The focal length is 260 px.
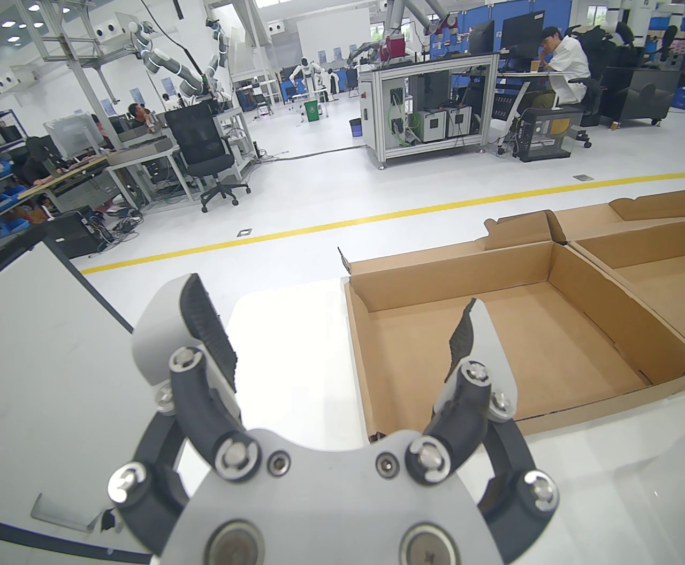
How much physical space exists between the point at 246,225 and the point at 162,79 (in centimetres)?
361.2

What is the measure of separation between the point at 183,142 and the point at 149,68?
75.4 centimetres

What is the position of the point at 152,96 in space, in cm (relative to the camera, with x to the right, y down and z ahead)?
(-302.9, -316.8, 400.9)

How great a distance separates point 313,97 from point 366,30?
1681 mm

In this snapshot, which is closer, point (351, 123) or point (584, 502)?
point (584, 502)

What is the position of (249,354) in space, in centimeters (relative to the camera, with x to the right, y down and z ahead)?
(-12.9, 10.5, 39.1)

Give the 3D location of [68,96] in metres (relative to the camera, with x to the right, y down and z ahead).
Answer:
(-4.051, -2.904, 3.442)

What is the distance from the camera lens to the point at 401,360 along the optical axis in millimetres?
331

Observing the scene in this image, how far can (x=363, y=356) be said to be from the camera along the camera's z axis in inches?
10.79

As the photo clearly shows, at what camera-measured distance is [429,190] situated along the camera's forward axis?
7.713ft

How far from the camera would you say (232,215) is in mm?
2693

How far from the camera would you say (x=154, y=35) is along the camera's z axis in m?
3.067

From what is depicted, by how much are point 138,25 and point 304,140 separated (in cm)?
255.7

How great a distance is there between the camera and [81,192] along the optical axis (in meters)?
2.876

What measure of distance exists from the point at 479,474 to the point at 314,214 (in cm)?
231.6

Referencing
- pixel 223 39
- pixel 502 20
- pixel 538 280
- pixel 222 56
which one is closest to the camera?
pixel 538 280

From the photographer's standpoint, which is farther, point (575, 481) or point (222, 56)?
point (222, 56)

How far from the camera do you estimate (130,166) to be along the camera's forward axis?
3.197 m

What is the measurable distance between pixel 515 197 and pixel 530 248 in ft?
7.003

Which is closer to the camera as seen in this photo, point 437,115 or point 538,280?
point 538,280

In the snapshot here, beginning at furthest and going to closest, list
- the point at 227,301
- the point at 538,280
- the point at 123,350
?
the point at 227,301
the point at 123,350
the point at 538,280

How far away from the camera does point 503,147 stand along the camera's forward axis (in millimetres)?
2762

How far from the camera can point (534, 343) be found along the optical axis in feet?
1.030
